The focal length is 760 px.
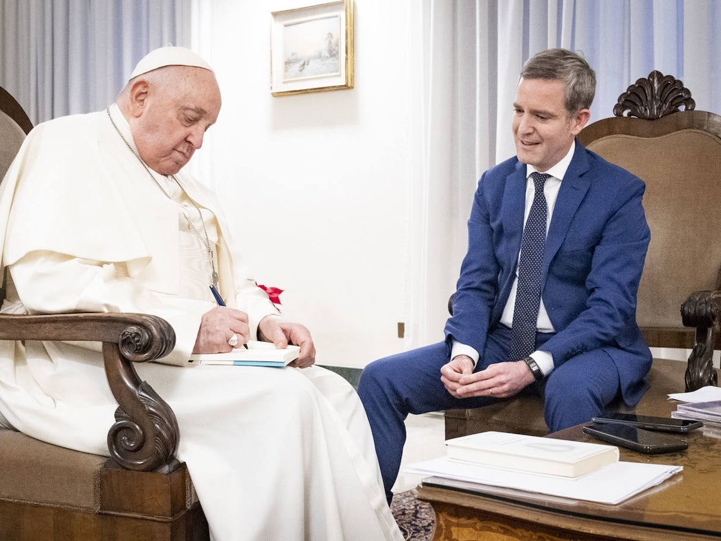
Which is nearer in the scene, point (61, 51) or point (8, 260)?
point (8, 260)

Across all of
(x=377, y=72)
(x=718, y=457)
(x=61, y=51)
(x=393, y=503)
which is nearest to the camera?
(x=718, y=457)

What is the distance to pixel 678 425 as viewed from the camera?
6.08ft

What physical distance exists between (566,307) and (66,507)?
5.50 feet

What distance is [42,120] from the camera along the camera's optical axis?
5.89 m

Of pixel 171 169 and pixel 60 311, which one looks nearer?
pixel 60 311

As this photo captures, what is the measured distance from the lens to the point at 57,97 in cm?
592

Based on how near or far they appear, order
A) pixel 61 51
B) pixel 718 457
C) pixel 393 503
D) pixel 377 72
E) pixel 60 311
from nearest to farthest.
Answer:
pixel 718 457
pixel 60 311
pixel 393 503
pixel 377 72
pixel 61 51

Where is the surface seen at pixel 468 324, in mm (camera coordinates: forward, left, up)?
(2640, -374, -185)

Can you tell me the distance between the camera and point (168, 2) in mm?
5534

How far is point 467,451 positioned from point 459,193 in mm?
3177

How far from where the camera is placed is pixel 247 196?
18.1 feet

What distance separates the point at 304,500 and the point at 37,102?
511 centimetres

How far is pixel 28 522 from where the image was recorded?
1.79m

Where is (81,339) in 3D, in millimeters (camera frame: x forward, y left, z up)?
(1813, 665, -165)

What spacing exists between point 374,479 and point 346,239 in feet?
10.5

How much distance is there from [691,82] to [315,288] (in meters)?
2.65

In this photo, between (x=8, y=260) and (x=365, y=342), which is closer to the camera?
(x=8, y=260)

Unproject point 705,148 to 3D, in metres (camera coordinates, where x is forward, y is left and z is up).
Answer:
(3.09, -1.39, 0.49)

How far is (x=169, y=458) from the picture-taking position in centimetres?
177

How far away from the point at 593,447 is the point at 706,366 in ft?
4.22

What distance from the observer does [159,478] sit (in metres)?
1.72

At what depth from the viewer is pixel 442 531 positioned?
54.2 inches
